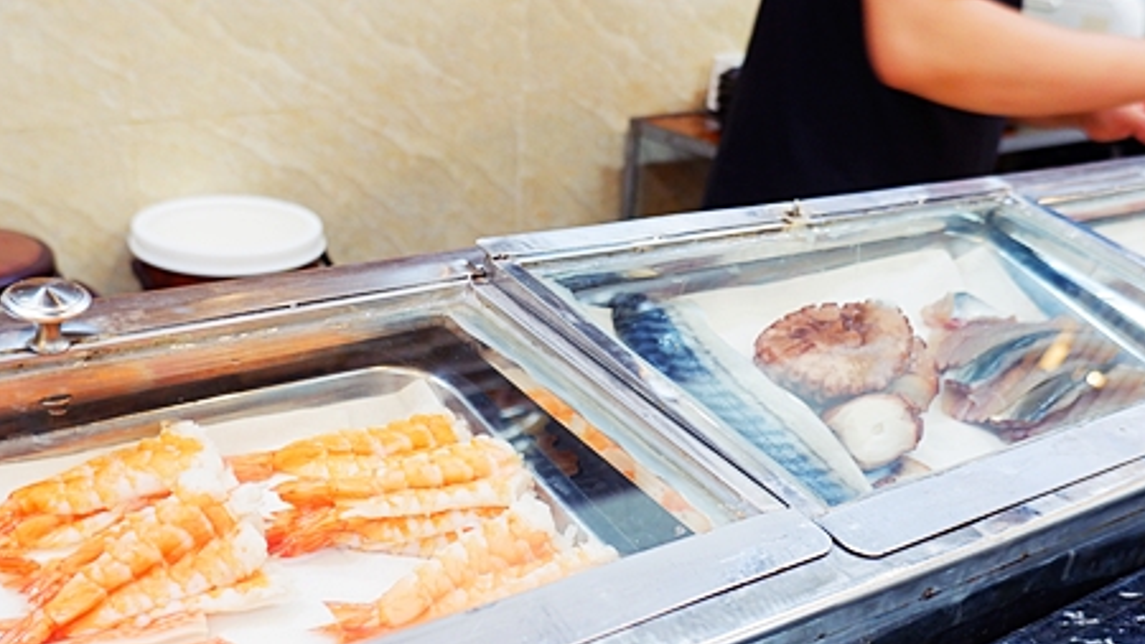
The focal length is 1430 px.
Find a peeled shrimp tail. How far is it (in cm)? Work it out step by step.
Pixel: (398, 472)
Opposite edges: (276, 490), (517, 456)
Size in pixels = √((517 - 276)² + (490 - 456)²) = 243 px
Actual size ≈ 9.0 cm
Depth = focal length × actual size / size in pixels = 1430 × 9.0 / 243 = 53.0 cm
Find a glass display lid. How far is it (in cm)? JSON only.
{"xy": [904, 352], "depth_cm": 64.5}
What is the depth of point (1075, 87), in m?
0.859
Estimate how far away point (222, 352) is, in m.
0.558
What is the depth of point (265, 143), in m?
1.330
